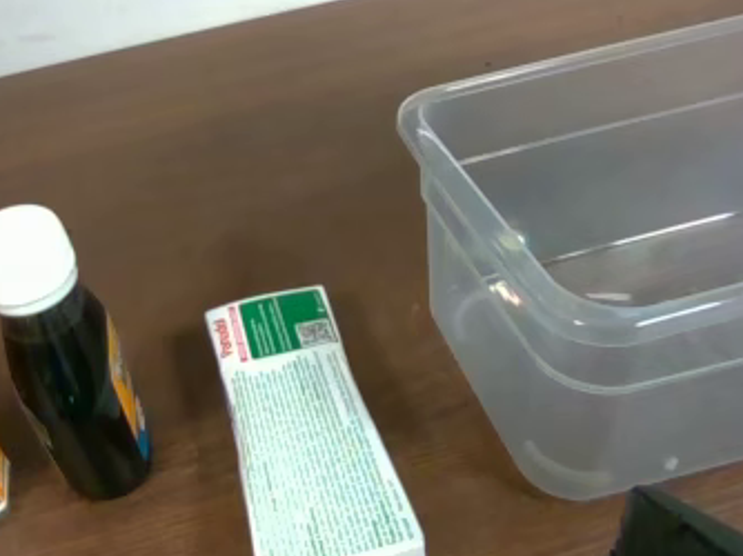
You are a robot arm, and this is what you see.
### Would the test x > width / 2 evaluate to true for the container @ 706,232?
yes

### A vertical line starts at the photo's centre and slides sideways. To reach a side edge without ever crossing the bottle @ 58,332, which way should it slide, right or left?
right

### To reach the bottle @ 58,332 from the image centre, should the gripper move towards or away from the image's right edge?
away from

